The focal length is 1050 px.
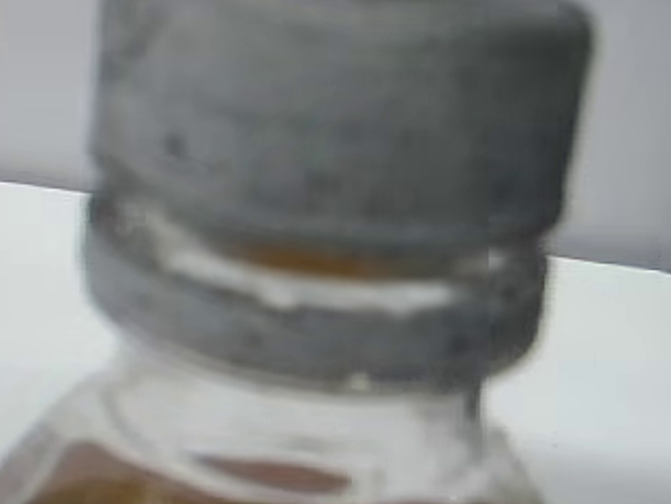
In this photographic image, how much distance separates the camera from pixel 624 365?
46.0 centimetres

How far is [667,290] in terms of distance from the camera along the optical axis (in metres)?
0.54

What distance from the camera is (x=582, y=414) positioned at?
1.373 feet

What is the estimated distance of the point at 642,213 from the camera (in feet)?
1.93

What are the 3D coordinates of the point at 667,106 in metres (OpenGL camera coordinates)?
(0.167, 0.073, -0.565)

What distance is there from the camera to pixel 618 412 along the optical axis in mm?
421

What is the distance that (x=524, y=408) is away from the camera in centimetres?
41.7

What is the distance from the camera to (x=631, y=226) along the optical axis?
23.29 inches

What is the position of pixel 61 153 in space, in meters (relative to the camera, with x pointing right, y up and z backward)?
(-0.161, 0.058, -0.608)

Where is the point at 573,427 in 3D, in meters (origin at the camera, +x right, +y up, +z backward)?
(0.088, -0.066, -0.408)

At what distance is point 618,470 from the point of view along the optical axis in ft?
1.26

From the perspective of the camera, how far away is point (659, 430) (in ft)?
1.35
